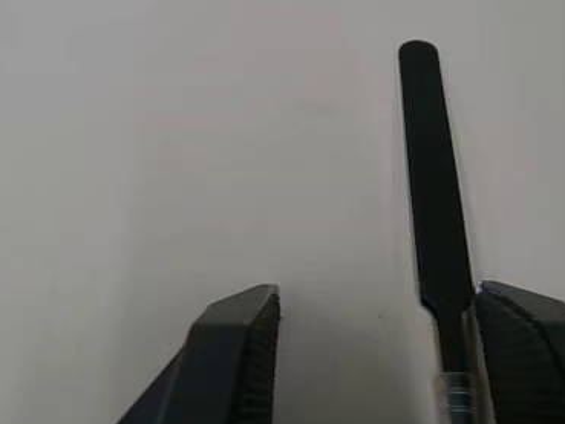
1. Range to pixel (x=75, y=352)? Answer in a sentence.
The camera is 10.2 centimetres from pixel (x=75, y=352).
2. how far is pixel (x=446, y=127) from pixel (x=429, y=100) in real life
Tell me briefly.
Straight line: 0.8 centimetres.
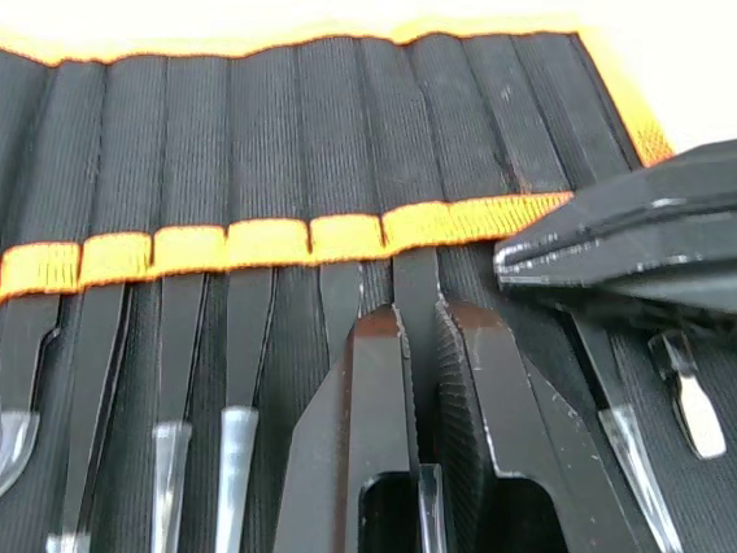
3. Range to pixel (x=633, y=197)? Answer in a sentence.
The camera is 8.9 centimetres from pixel (x=633, y=197).
4. how far is pixel (x=44, y=391) from pixel (x=123, y=29) in real life
Tell me briefly.
Straight line: 10.2 centimetres.
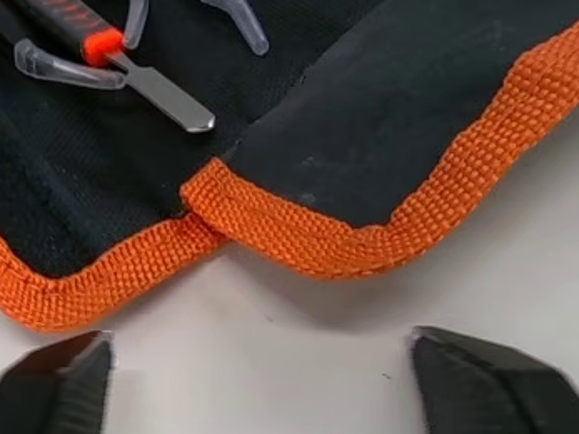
5. Range to pixel (x=519, y=279)? Answer in a sentence.
The camera is 10.5 centimetres from pixel (x=519, y=279).
6. how far is pixel (x=519, y=279) from pixel (x=120, y=94) in real life
Tell me briefly.
Straight line: 8.5 centimetres.
